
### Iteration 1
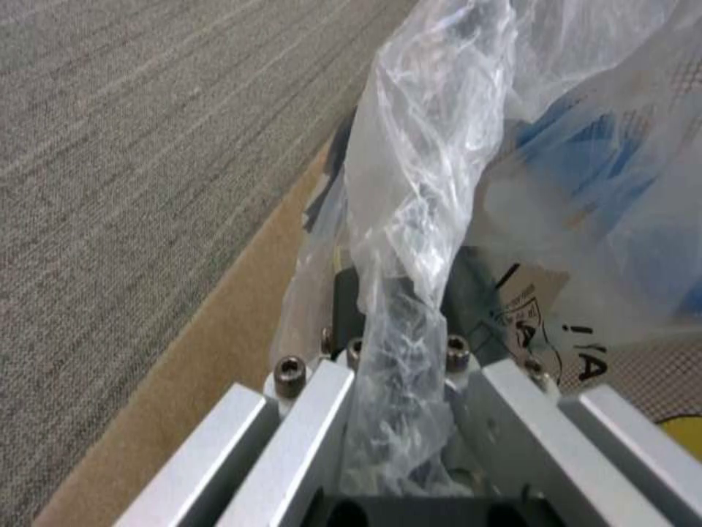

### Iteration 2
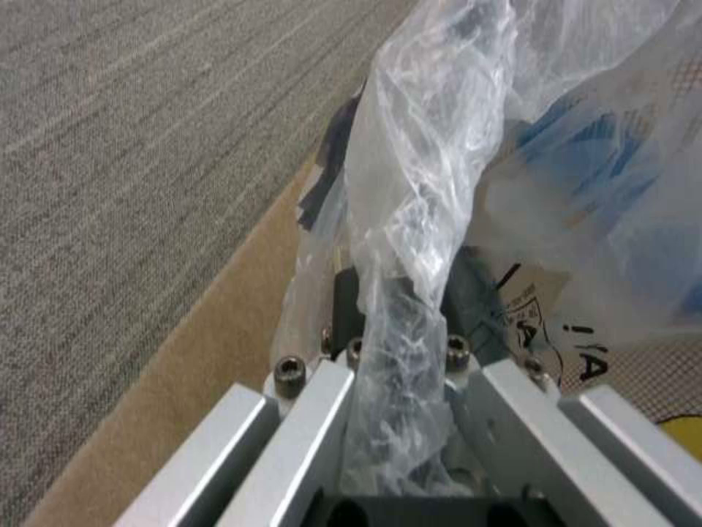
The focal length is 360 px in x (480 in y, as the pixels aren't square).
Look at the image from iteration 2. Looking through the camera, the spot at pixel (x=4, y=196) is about 16.7in away.
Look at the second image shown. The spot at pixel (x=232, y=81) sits 25.2in from the camera.
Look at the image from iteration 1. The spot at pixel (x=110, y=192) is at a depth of 19.9in.
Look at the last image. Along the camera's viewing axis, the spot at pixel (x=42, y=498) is 13.9in out.
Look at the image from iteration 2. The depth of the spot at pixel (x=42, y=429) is 14.7in.
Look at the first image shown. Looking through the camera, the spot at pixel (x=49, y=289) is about 17.0in away.
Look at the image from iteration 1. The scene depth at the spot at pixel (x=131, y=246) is 19.5in.
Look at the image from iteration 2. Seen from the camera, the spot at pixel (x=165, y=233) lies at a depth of 19.6in.
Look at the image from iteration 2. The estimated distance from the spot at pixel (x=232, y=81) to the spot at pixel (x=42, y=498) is 20.5in.
